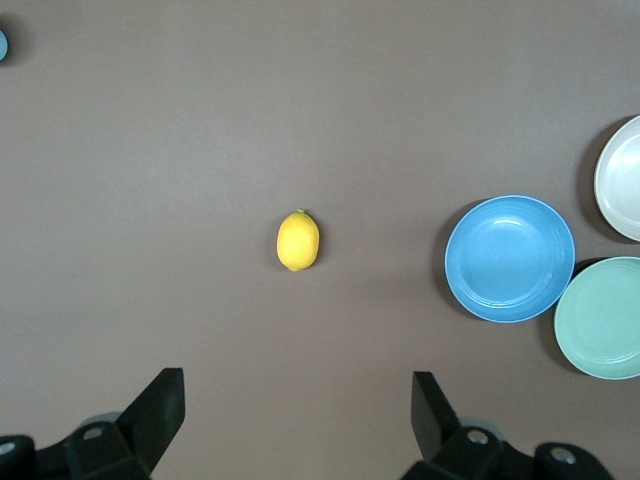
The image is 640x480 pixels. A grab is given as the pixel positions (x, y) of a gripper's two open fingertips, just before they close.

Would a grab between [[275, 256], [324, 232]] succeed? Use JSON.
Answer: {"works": true}

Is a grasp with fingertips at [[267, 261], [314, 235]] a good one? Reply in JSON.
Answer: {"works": false, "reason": "finger_hits_object"}

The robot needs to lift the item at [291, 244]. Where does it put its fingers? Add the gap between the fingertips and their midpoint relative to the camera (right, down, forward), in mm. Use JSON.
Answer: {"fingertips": [[272, 240], [324, 241]], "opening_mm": 79, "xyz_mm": [-37, -5, 587]}

